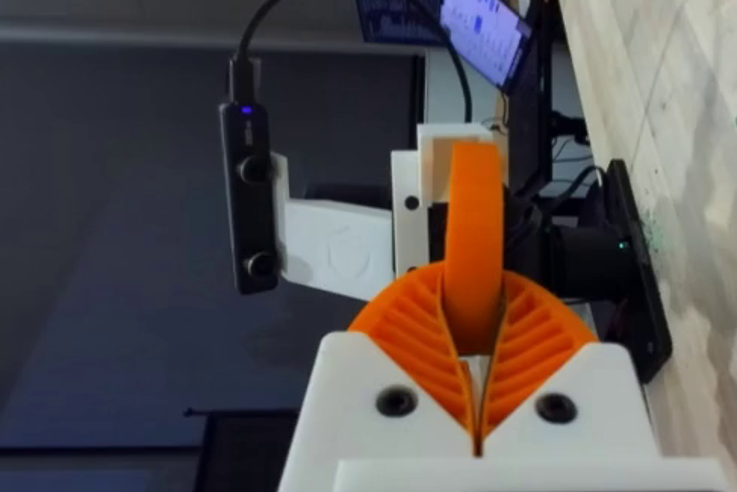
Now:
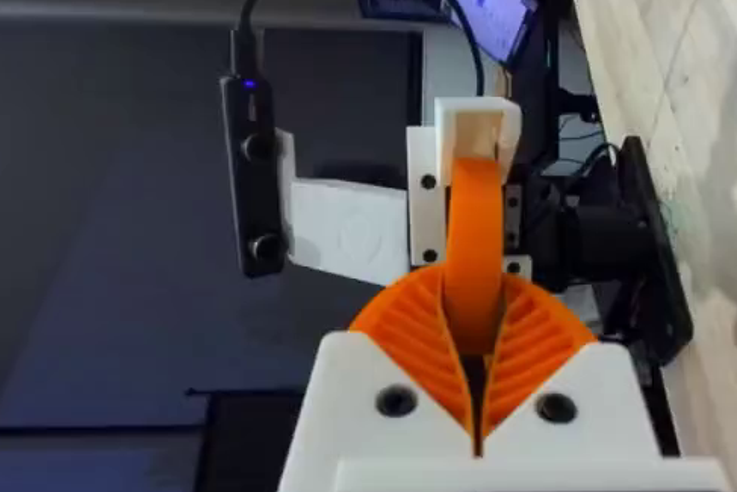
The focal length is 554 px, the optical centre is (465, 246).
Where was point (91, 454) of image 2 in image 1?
[88, 473]
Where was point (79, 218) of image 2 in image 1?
[83, 237]
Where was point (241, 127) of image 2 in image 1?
[238, 151]
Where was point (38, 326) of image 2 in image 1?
[40, 344]
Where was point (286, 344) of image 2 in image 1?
[286, 363]
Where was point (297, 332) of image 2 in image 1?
[294, 353]
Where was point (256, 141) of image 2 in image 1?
[252, 164]
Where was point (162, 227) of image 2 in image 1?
[165, 246]
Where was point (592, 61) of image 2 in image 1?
[581, 86]
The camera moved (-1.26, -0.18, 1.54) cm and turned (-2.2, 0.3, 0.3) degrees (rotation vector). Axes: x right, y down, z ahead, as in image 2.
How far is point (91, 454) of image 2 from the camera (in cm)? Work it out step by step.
Same point in image 1: (88, 473)
Lens distortion: small
Without the rotation = (88, 473) rotated by (2.2, -0.3, -0.3) degrees = (91, 451)
Parallax in y = 451 - 454 = -3 px, too small to triangulate
Depth by eye ≈ 170.5 cm
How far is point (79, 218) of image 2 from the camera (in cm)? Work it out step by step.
Same point in image 1: (83, 237)
Lens distortion: small
Without the rotation = (83, 237) rotated by (2.2, -0.3, -0.3) degrees = (78, 218)
Parallax in x = 78 - 79 = -1 px, too small to triangulate
Depth by eye ≈ 193.0 cm
